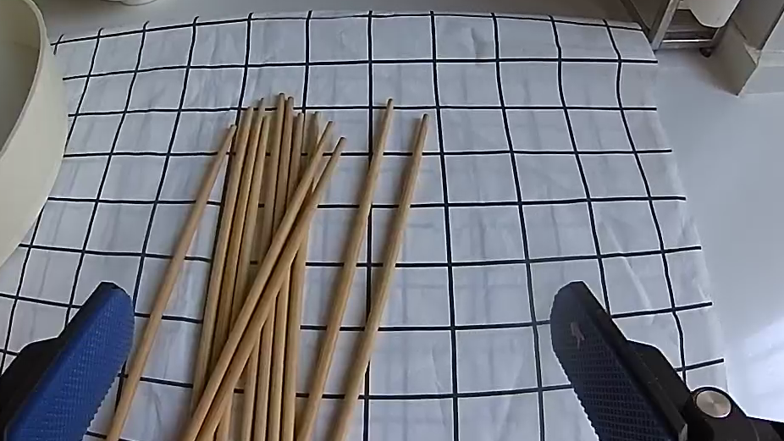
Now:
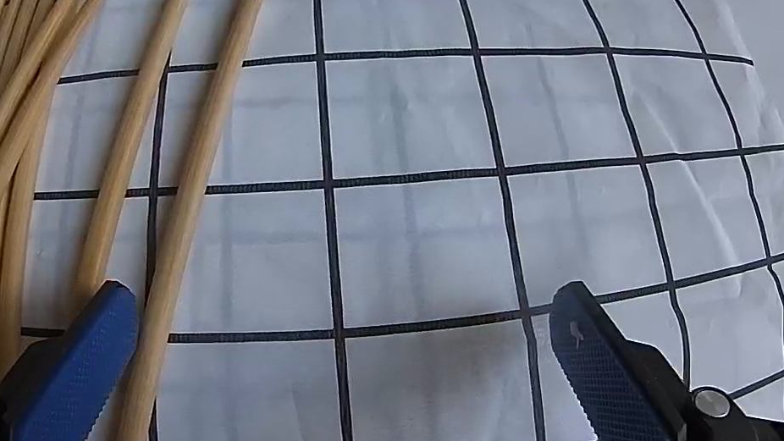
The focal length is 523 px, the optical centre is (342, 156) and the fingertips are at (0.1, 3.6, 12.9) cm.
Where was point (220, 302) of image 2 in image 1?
[401, 315]
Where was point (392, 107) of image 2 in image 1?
[479, 229]
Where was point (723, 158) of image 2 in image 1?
[649, 255]
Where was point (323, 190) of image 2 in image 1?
[447, 268]
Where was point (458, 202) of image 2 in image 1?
[507, 273]
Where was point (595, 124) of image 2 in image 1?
[576, 237]
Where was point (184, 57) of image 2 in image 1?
[380, 200]
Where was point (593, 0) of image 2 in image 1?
[585, 170]
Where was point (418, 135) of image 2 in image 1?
[490, 243]
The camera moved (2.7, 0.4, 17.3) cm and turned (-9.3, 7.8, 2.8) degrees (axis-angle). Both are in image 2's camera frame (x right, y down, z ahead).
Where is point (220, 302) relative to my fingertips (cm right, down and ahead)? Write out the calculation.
Match in image 1: (401, 315)
Lens distortion: too large to triangulate
Estimated depth ≈ 12.3 cm
Right of the camera ≈ -3.0 cm
Down from the camera ≈ 3.6 cm
Offset = (right, down, depth) − fingertips = (-3.0, 3.6, 12.3) − (0.1, 3.6, 12.9) = (-3.1, 0.0, -0.6) cm
Between the fingers? maybe
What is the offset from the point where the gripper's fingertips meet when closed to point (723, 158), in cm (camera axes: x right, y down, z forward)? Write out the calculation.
Match in image 1: (649, 255)
Lens distortion: noticeable, but triangulation still works here
Corrected for the turn = (649, 255) rotated by (9.3, -7.8, -2.8) degrees = (558, 153)
Parallax in x = 558 − 723 = -165 px
Pixels from centre = 558 − 342 = 216 px
Depth = (focal length × move right − pixels from centre × move ahead) ÷ parallax = (523 × 2.7 − 216 × 17.3) ÷ (-165) = (1412.1 − 3736.8) ÷ (-165) = -2324.7 ÷ (-165) = 14.1 cm
Right of the camera ≈ 12.8 cm
Down from the camera ≈ 0.1 cm
Offset = (right, down, depth) − fingertips = (12.8, 0.1, 14.1) − (0.1, 3.6, 12.9) = (12.7, -3.5, 1.2) cm
Between the fingers? no
